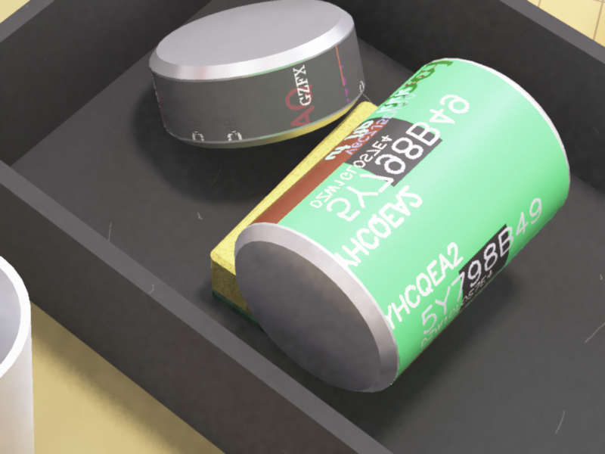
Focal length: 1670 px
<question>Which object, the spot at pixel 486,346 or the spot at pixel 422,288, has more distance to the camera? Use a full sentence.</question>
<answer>From the camera's viewpoint, the farther of the spot at pixel 486,346 and the spot at pixel 422,288 is the spot at pixel 486,346.</answer>
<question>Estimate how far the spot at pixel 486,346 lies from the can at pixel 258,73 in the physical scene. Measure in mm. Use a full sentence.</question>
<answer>The spot at pixel 486,346 lies at a distance from the can at pixel 258,73 of about 139 mm.</answer>
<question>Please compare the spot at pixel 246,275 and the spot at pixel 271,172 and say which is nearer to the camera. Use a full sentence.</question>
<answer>Of the spot at pixel 246,275 and the spot at pixel 271,172, the shallower in depth is the spot at pixel 246,275.</answer>
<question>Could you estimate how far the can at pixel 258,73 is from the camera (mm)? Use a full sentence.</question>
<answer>The picture puts the can at pixel 258,73 at a depth of 644 mm.</answer>
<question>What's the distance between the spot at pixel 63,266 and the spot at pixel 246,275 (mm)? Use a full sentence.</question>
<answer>The segment joining the spot at pixel 63,266 and the spot at pixel 246,275 has a length of 75 mm.</answer>
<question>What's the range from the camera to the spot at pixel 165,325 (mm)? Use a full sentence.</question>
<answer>As far as I can tell, the spot at pixel 165,325 is 587 mm from the camera.</answer>
